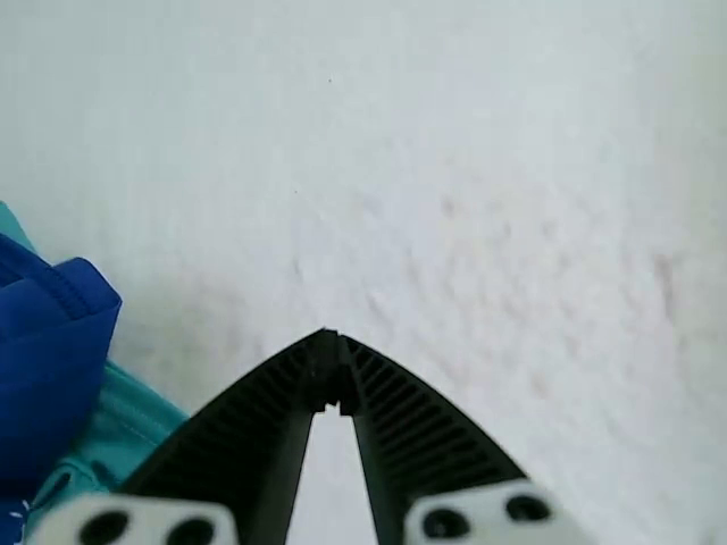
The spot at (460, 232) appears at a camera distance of 8.8 in.
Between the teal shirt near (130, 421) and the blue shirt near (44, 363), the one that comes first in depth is the blue shirt.
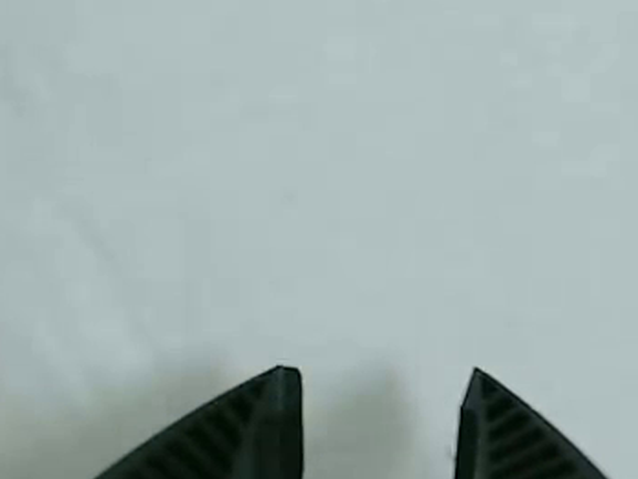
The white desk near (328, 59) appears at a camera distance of 6.0 in.
